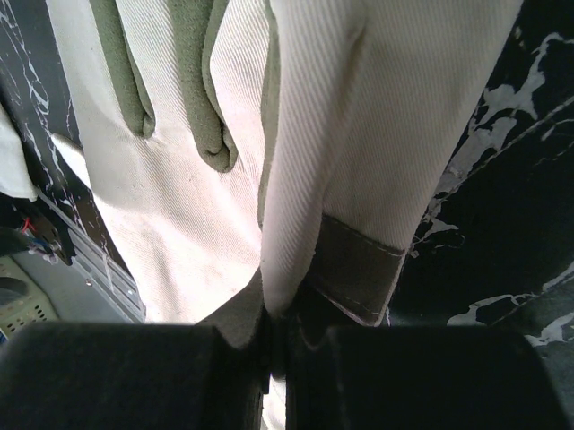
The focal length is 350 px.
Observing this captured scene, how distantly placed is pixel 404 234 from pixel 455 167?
0.95 inches

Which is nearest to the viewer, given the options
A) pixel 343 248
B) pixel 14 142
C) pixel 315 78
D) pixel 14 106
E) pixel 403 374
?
pixel 403 374

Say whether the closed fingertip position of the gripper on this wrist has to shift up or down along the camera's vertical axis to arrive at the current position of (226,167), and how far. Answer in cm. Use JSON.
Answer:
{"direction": "up", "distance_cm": 3.7}

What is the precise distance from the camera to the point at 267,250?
0.292 ft

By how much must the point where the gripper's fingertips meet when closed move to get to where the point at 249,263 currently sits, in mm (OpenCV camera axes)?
(-14, 0, 5)

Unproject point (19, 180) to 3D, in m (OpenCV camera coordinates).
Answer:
(-0.250, -0.036, 0.324)

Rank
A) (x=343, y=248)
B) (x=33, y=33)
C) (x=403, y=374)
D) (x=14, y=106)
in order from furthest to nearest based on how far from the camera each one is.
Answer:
(x=14, y=106), (x=33, y=33), (x=343, y=248), (x=403, y=374)

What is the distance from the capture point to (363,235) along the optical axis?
11.0cm

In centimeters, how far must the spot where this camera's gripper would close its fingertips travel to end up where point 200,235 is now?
3.8

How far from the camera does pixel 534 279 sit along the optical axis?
0.301 ft

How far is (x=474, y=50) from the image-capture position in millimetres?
73

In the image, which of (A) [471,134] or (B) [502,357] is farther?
(A) [471,134]

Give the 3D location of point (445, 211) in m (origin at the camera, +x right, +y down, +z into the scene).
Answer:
(0.044, -0.002, 0.098)

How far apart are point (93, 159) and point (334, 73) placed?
0.400 feet

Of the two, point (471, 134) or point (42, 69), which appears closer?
point (471, 134)

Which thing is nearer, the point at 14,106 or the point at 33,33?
the point at 33,33

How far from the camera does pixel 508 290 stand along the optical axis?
3.84 inches

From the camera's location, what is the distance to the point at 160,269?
0.185 meters

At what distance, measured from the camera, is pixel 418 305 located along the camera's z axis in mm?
121

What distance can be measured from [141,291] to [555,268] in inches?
7.63

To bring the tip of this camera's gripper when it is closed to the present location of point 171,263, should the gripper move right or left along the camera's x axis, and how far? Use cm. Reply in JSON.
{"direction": "left", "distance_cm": 5.7}

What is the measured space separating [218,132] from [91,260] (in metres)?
0.307

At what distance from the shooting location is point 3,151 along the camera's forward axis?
0.998 ft

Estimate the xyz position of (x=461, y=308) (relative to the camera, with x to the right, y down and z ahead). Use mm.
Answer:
(55, 28, 110)

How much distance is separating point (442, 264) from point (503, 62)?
5.8 centimetres

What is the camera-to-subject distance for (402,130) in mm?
88

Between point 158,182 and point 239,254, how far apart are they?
0.148ft
